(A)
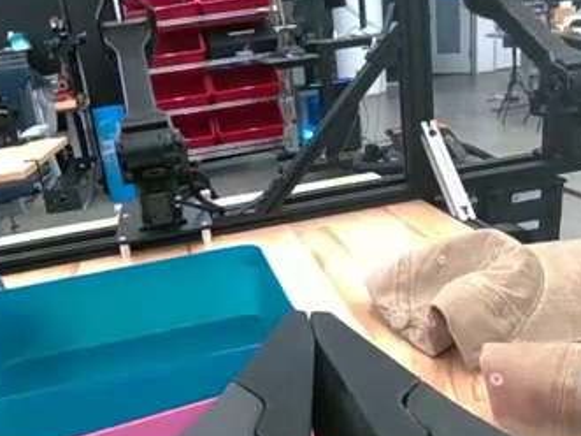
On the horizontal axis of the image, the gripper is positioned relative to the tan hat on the left.
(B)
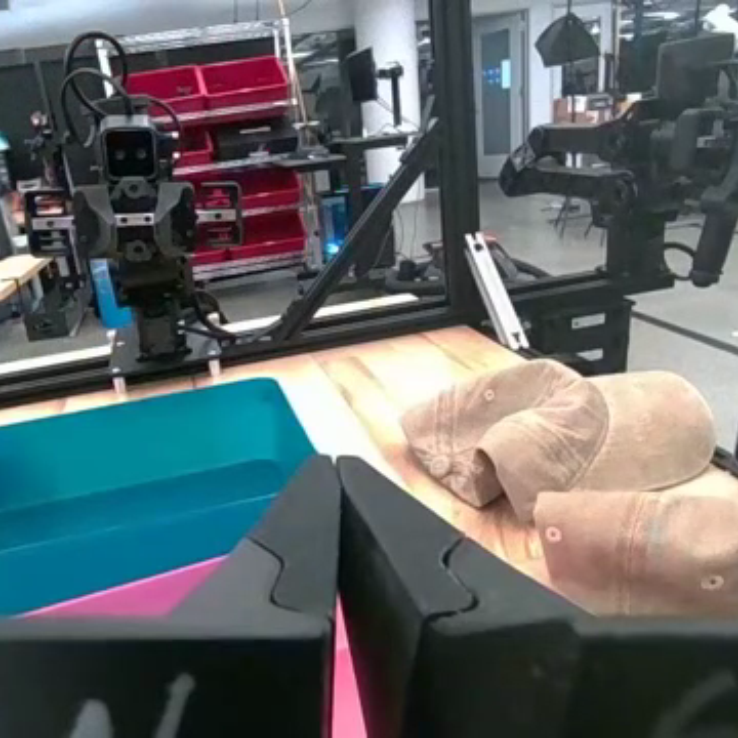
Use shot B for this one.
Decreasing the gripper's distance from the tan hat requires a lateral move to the right.
